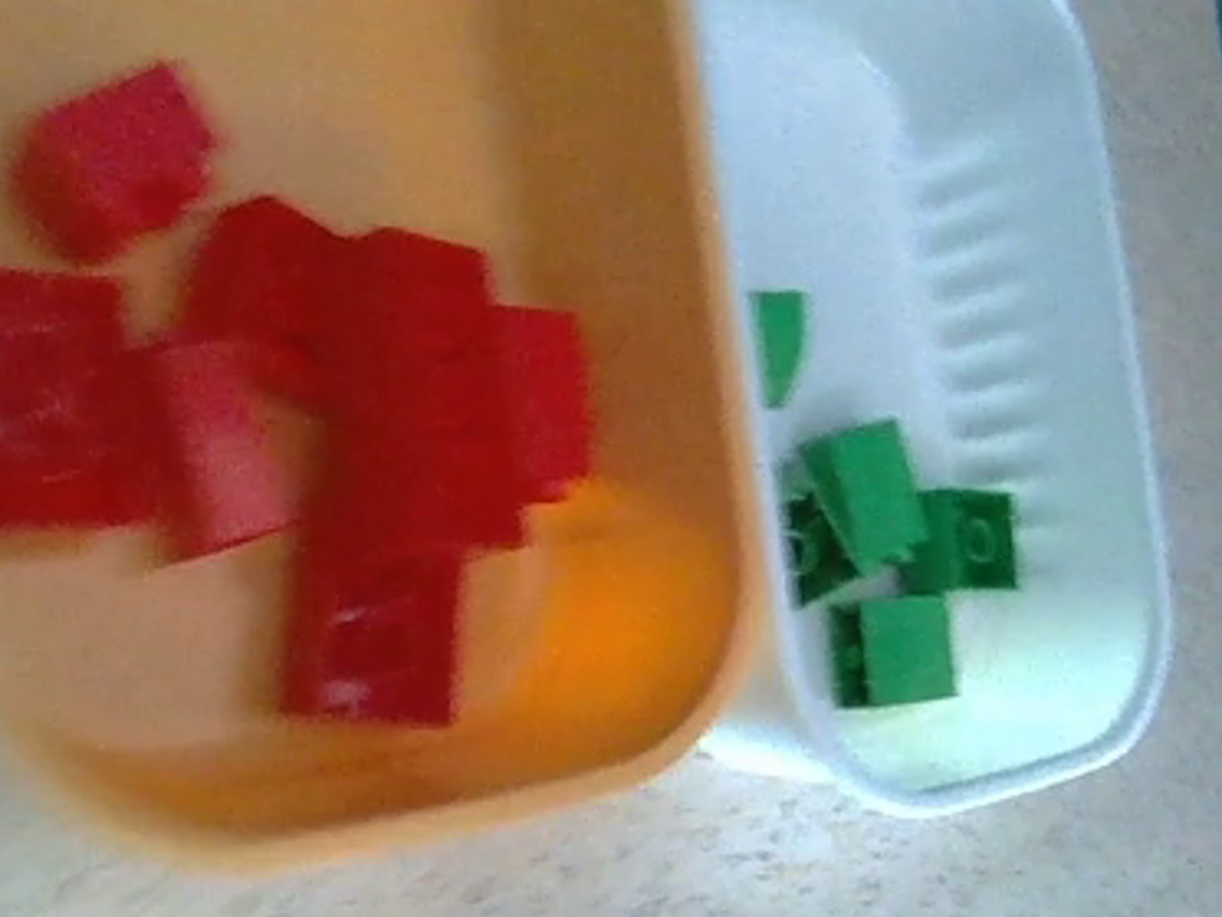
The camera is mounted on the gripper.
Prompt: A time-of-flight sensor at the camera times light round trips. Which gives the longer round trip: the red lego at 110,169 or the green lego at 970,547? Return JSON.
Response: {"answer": "the green lego"}

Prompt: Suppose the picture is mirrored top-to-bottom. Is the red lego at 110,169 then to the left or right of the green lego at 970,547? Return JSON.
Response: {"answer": "left"}

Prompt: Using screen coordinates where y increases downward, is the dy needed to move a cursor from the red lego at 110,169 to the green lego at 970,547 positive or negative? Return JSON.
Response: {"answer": "positive"}

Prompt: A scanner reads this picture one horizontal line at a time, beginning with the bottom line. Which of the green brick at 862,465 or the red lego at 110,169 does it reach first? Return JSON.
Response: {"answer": "the green brick"}

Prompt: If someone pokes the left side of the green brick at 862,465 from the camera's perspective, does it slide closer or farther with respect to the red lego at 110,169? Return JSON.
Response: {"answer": "farther"}

